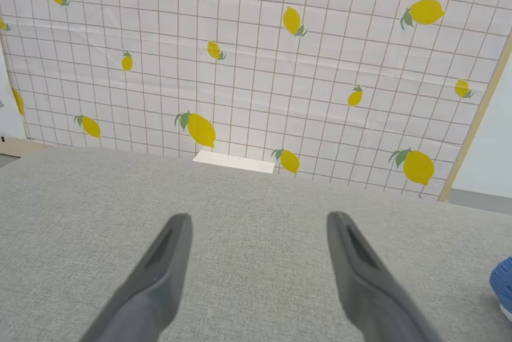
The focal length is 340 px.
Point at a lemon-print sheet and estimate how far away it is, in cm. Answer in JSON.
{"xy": [306, 67], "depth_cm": 80.2}
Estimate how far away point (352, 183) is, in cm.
92.0
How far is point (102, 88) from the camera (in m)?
0.922
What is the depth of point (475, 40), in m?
0.711
